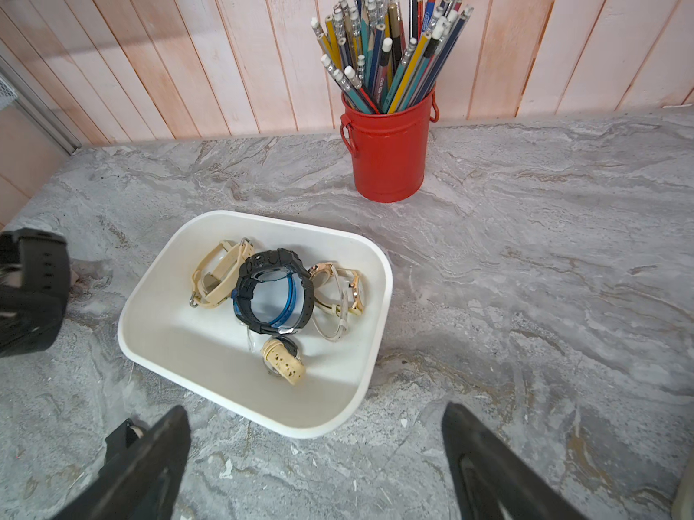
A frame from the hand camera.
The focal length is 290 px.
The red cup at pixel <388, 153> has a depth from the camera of 32.6 cm.
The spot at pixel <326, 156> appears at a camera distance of 45.7 cm.
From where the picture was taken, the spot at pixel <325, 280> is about 31.7 cm away.
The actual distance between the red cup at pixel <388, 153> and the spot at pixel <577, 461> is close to 29.1 cm.
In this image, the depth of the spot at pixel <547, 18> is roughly 36.6 cm.
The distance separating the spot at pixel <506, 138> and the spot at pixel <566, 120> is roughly 7.8 cm.
